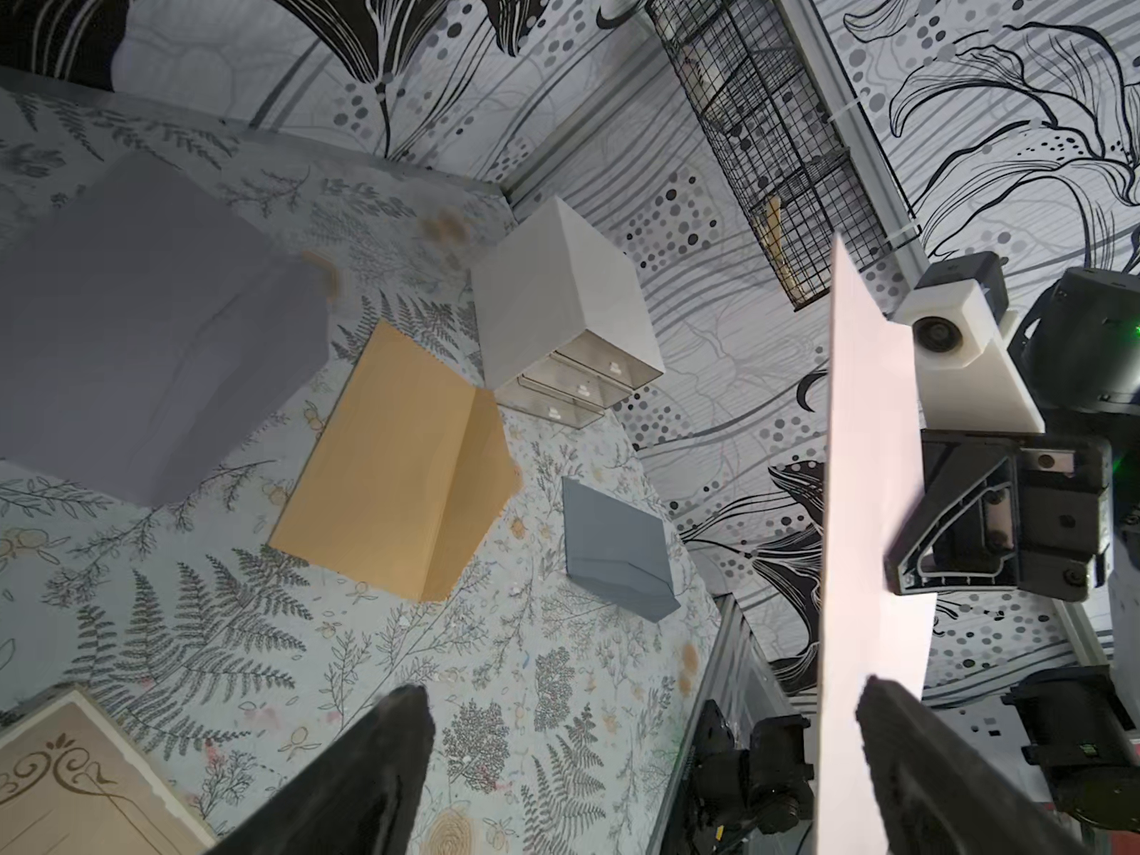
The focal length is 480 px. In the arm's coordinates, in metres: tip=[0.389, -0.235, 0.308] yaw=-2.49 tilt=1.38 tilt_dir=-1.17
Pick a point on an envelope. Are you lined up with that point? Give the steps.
Envelope: pixel (407, 485)
Going straight down, the gripper lands at: (130, 844)
Gap right in the picture ≈ 0.054 m
Gap up in the picture ≈ 0.227 m
Picture right, in the arm's axes = (cos(yaw), sin(yaw)) = (cos(-2.49), sin(-2.49)) = (-0.795, -0.606)
Picture up, in the arm's axes = (-sin(yaw), cos(yaw)) = (0.606, -0.795)
Move = gap right × picture right + gap up × picture up = 0.054 × (-0.795, -0.606) + 0.227 × (0.606, -0.795) = (0.095, -0.213) m
Goal = tip + move = (0.389, -0.235) + (0.095, -0.213) = (0.484, -0.448) m
Distance to move = √(0.095² + (-0.213)²) = 0.233 m
Lined up (within 0.02 m)? 0.233 ≥ 0.02, so no
